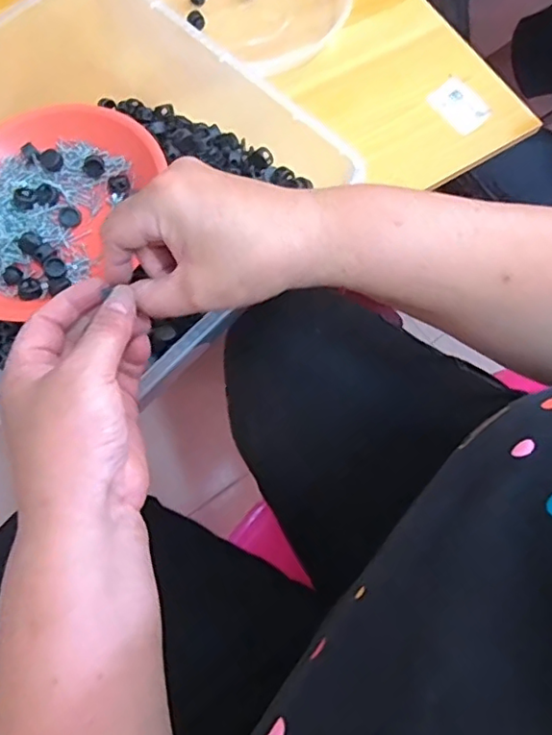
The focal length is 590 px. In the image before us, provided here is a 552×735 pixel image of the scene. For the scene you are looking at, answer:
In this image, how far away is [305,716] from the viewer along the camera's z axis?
0.212 m

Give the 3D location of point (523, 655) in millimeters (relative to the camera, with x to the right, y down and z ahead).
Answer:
(73, 84, 186)

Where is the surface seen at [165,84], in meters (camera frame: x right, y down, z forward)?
(-0.104, -0.268, 0.530)

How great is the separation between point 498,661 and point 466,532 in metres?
0.044

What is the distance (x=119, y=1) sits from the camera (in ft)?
1.567

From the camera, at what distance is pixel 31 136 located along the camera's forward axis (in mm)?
503

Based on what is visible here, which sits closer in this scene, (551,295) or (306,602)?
(551,295)

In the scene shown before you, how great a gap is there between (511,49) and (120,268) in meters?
1.064

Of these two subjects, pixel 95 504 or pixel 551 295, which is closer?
pixel 95 504

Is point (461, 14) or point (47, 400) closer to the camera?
point (47, 400)

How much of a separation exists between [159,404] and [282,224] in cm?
78.3

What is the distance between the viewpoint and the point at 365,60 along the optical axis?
644mm

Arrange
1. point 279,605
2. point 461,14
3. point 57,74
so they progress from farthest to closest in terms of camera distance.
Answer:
point 461,14 > point 57,74 > point 279,605

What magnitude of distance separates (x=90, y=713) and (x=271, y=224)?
0.222 m

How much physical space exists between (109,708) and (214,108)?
17.51 inches

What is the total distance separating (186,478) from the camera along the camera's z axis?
40.62 inches

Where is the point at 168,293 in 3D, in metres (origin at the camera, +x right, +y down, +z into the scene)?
(-0.056, -0.039, 0.304)

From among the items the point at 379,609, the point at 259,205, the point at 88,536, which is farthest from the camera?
the point at 259,205

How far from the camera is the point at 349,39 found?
2.166ft

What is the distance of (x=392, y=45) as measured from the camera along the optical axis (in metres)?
0.658

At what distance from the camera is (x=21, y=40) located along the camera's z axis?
0.524m

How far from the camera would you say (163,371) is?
1.425 ft

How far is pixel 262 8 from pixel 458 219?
0.522m
